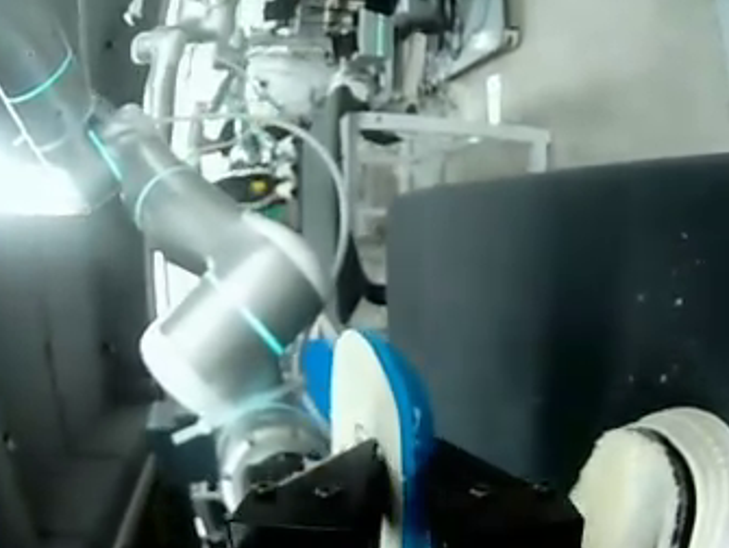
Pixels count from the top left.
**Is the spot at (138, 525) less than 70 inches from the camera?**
no

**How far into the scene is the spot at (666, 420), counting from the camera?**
169 millimeters

